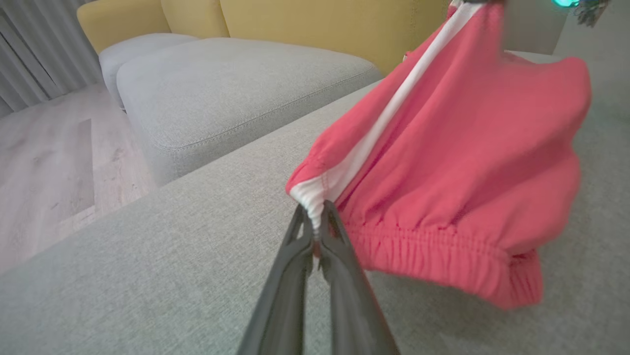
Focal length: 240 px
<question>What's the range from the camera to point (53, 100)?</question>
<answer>220.1 cm</answer>
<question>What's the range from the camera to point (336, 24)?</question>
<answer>69.0 cm</answer>
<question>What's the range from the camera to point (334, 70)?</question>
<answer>54.1 cm</answer>
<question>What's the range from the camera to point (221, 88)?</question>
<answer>49.1 cm</answer>
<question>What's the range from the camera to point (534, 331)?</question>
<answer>10.3 cm</answer>
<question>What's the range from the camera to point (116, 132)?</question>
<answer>133.3 cm</answer>
